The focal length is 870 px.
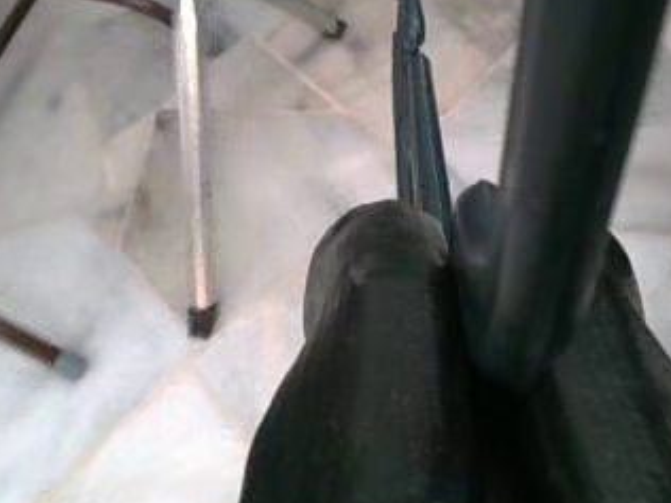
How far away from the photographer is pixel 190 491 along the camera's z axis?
2.536 feet

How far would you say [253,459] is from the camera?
0.212 ft

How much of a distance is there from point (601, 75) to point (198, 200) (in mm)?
740

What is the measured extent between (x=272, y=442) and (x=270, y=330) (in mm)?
779

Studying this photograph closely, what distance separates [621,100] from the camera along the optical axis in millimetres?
61

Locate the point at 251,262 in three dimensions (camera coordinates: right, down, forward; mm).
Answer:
(-82, 10, 881)

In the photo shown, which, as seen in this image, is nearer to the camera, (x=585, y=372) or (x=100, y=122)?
(x=585, y=372)

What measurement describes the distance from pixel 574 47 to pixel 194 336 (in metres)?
0.809

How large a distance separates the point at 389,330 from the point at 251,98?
962 millimetres

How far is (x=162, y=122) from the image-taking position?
100.2 centimetres

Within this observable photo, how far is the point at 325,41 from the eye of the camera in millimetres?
1037

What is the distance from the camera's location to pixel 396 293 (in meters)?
0.070

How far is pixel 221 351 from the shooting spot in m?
0.836

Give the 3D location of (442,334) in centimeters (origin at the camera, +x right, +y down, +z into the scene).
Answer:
(0.8, 0.6, 6.6)

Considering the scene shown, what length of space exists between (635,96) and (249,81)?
3.233ft

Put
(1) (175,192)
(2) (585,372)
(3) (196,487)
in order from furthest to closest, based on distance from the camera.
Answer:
1. (1) (175,192)
2. (3) (196,487)
3. (2) (585,372)

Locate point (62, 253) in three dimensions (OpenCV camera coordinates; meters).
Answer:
(-0.283, 0.001, 0.923)

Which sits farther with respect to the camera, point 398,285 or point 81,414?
point 81,414

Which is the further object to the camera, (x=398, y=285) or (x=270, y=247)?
(x=270, y=247)

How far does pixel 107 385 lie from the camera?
0.837 metres

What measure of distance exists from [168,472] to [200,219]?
22.5cm

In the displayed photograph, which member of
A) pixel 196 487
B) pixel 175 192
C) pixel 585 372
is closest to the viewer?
pixel 585 372

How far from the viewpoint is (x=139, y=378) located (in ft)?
2.739
